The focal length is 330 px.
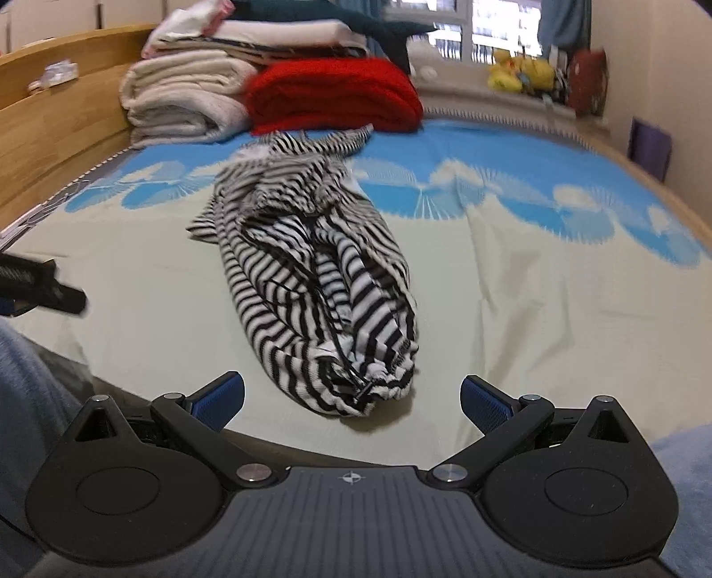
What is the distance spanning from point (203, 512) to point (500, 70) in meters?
1.761

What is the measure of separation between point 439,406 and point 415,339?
7.7cm

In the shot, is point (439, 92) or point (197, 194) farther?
point (439, 92)

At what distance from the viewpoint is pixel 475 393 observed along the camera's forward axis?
0.116 m

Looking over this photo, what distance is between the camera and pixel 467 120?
1147 mm

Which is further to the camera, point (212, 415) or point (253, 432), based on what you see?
point (253, 432)

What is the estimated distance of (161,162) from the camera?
0.854m

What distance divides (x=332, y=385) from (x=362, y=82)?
37.05 inches

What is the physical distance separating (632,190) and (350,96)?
932 mm

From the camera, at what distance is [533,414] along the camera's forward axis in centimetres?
7.9

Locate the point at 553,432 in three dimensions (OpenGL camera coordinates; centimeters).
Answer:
(5.5, -3.7, -7.8)

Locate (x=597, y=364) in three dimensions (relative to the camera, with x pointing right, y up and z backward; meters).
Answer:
(0.266, -0.069, -0.297)

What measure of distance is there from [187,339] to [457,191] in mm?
539

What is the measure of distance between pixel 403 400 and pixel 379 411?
2.3 cm

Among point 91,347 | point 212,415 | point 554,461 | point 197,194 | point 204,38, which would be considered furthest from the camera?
point 204,38

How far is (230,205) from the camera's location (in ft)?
1.623

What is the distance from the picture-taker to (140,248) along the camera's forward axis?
1.555ft

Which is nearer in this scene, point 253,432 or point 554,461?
point 554,461

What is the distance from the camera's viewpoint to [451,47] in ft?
5.449

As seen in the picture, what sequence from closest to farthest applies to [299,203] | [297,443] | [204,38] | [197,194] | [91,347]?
[297,443], [91,347], [299,203], [197,194], [204,38]

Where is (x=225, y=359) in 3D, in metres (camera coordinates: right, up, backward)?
(-0.130, -0.055, -0.304)

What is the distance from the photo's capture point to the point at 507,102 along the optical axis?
115.6 centimetres

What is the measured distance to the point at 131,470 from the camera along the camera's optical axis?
49 mm
